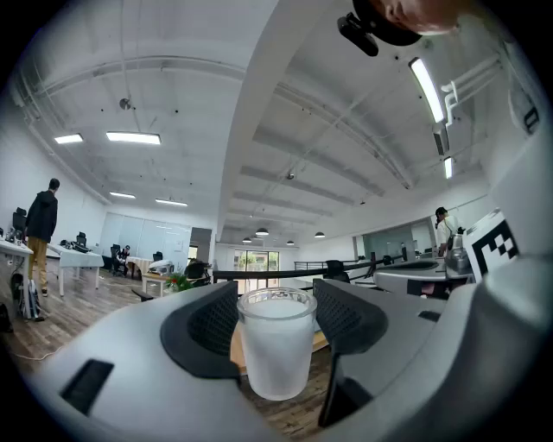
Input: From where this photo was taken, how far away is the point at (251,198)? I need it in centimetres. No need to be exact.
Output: I'd estimate 533 cm.
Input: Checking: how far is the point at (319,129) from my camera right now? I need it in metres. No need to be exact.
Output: Around 2.39 m.
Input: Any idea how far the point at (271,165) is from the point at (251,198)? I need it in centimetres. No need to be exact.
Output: My estimate is 200 cm.
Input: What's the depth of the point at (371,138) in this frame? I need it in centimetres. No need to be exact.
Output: The camera is 214 cm from the point at (371,138).
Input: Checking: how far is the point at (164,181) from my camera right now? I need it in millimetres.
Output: It's about 4078 mm away.
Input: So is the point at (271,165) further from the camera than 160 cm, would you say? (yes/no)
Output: yes
